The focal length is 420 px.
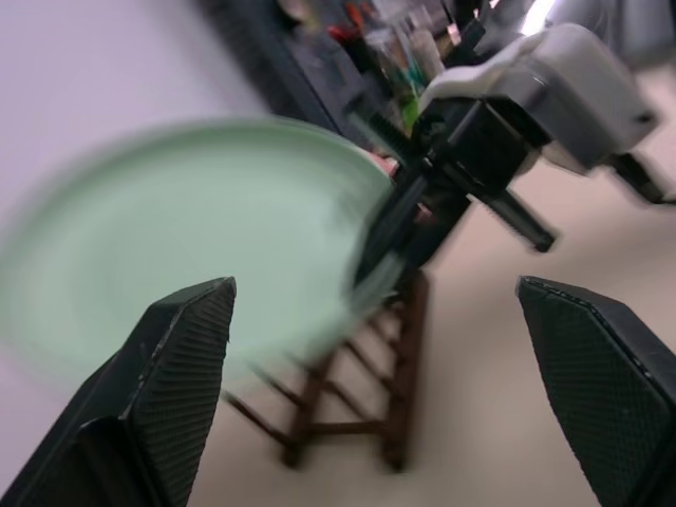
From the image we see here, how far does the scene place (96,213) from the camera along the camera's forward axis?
23.9 cm

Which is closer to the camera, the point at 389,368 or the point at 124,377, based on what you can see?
the point at 124,377

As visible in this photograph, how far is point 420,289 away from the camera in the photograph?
16.15 inches

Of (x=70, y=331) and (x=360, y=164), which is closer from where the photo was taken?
(x=70, y=331)

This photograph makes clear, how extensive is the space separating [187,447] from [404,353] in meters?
0.302

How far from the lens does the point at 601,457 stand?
71mm

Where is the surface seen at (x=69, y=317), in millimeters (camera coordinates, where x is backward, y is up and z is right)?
(-197, -29, -129)

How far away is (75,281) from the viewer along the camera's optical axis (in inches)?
8.33

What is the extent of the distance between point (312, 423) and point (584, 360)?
0.323 m

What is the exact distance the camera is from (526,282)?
9.7 cm

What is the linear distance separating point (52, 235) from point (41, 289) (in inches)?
1.45

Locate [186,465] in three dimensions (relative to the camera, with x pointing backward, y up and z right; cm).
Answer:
(-7.1, -3.6, -2.6)

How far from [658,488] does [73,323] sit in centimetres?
21.8

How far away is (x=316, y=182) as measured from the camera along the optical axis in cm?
26.6

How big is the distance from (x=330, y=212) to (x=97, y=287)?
5.19 inches

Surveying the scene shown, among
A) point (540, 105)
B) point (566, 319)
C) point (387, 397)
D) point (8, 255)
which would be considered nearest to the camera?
point (566, 319)

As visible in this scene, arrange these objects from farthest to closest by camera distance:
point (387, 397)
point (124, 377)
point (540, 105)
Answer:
1. point (387, 397)
2. point (540, 105)
3. point (124, 377)

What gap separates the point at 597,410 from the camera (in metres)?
0.072

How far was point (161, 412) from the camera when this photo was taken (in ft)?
0.208

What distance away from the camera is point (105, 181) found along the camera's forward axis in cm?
24.9

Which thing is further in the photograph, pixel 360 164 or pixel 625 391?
pixel 360 164

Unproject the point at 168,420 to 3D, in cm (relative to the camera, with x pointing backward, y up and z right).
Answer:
(-6.5, -2.6, -2.7)
